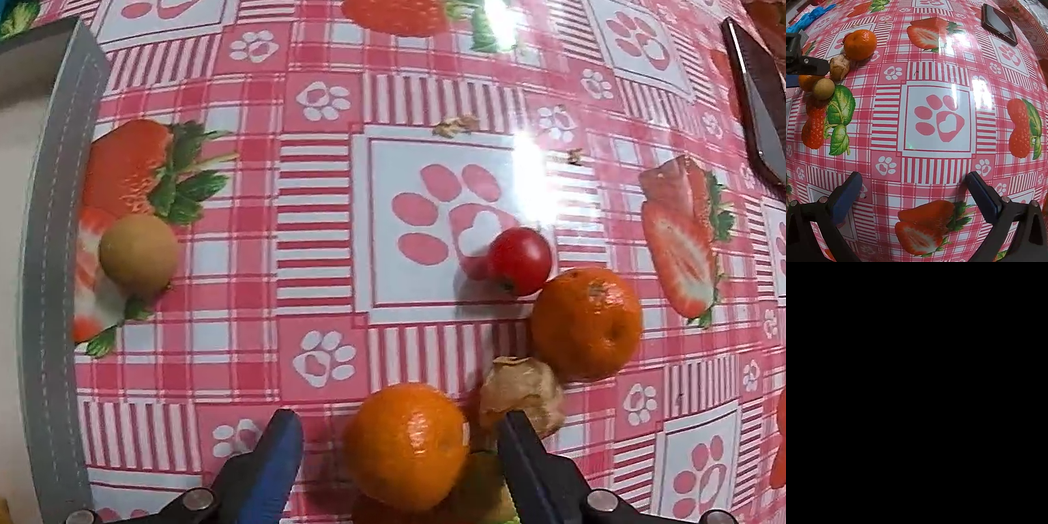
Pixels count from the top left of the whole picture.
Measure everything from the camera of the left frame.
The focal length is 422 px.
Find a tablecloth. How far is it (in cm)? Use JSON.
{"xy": [326, 68], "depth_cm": 14.5}
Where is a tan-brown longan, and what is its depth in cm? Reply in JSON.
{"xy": [138, 254], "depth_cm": 10.8}
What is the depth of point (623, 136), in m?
0.169
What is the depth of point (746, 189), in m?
0.189
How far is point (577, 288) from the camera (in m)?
0.124
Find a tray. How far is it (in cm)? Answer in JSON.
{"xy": [53, 253], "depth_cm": 10.4}
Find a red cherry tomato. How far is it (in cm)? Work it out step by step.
Location: (521, 261)
Opposite edges: (496, 237), (547, 281)
Span in pixels = sqrt((547 - 496)^2 + (281 - 237)^2) = 67 px
True span ≈ 2.2 cm
Depth = focal length * true span / span in pixels = 422 * 2.2 / 67 = 13.9 cm
